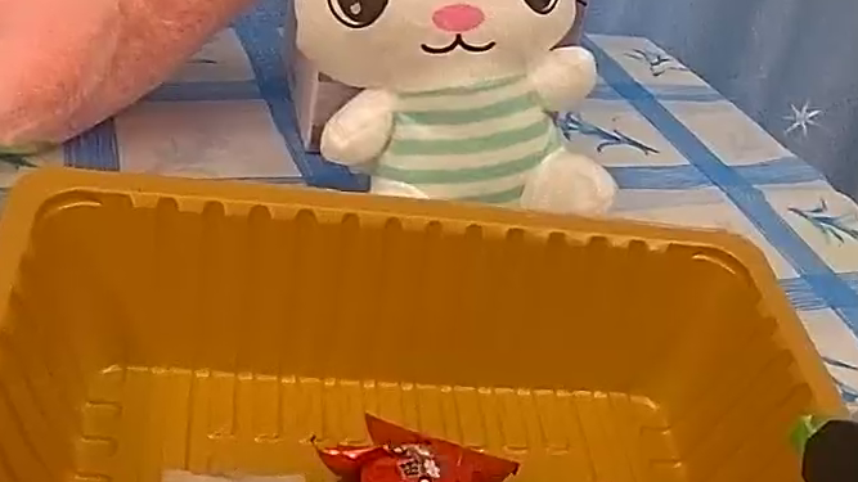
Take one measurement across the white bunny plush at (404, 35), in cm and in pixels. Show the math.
True size ≈ 11.8 cm
Edges: (302, 51), (574, 10)
Size in pixels = sqrt((574 - 302)^2 + (51 - 10)^2) = 275 px
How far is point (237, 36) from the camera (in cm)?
58.0
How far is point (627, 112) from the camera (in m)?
0.604
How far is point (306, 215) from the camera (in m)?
0.319
